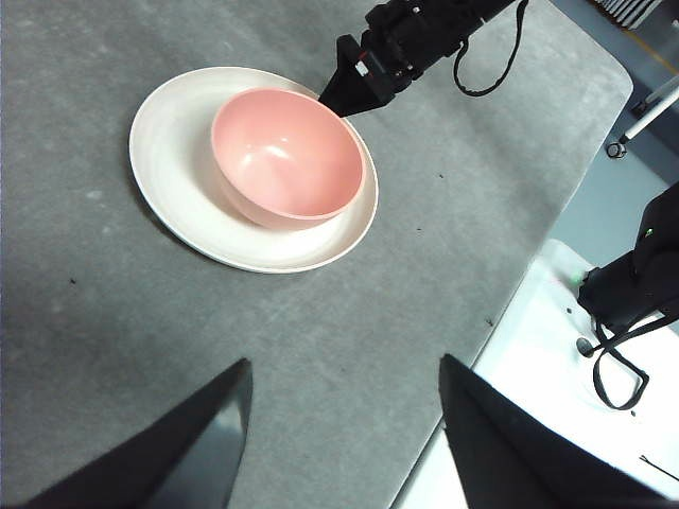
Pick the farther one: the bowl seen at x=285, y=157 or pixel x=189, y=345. the bowl seen at x=285, y=157
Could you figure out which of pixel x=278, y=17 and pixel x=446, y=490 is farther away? pixel x=278, y=17
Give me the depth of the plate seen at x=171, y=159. 37.7 cm
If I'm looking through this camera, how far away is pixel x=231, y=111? 36.2 cm
